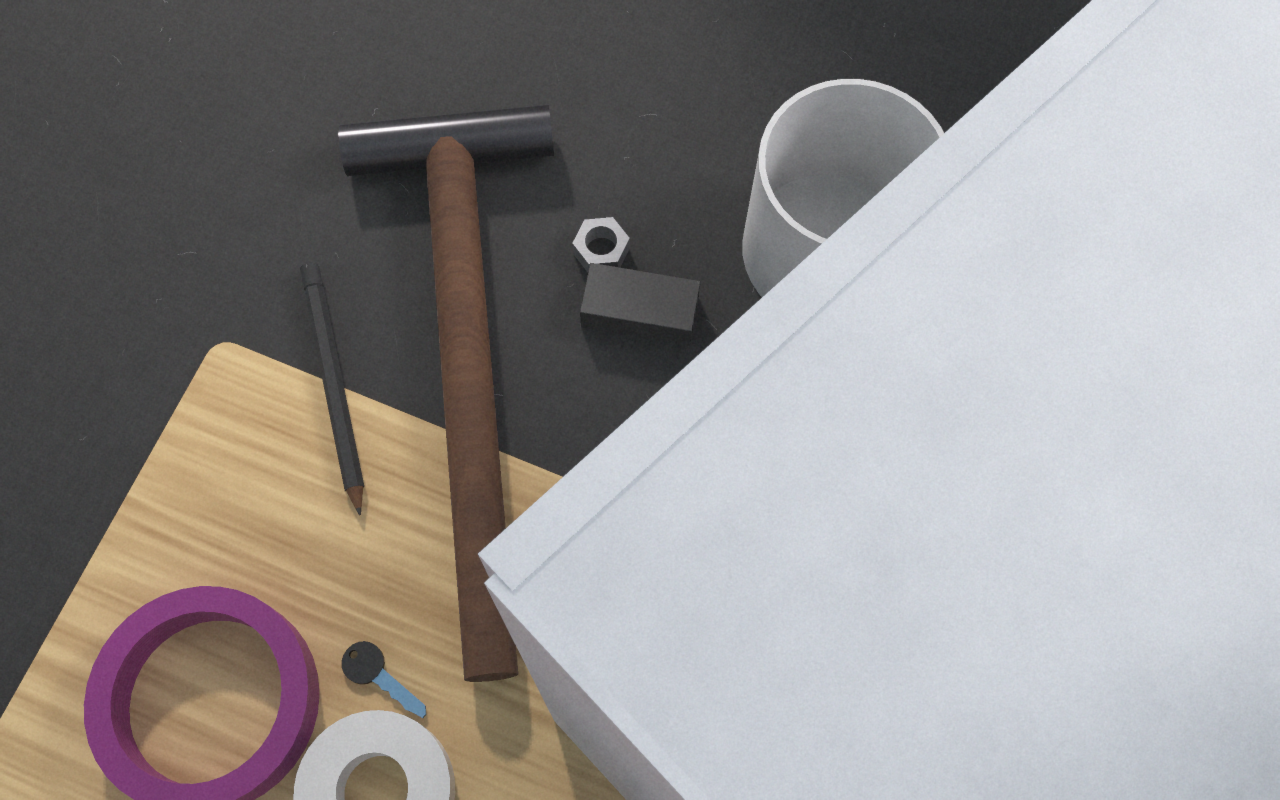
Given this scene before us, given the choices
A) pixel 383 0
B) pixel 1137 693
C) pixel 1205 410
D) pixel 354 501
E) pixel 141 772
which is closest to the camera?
pixel 1137 693

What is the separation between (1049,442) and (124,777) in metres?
0.443

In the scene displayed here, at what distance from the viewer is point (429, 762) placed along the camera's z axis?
1.925 ft

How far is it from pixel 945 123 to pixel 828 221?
9.2 cm

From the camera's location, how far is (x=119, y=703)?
60.0cm

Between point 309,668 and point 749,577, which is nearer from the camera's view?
point 749,577

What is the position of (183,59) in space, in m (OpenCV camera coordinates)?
(-0.253, -0.189, 0.731)

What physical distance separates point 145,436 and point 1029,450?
0.480m

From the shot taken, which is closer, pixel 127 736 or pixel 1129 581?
pixel 1129 581

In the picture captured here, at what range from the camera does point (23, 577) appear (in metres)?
0.634

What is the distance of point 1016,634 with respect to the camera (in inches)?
12.09

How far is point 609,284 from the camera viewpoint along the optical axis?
666 mm

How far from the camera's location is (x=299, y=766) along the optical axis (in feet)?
1.921

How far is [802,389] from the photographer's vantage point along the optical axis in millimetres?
327

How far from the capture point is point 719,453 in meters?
0.321

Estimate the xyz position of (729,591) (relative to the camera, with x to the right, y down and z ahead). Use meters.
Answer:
(0.021, 0.045, 0.310)

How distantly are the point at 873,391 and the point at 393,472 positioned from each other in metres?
0.373
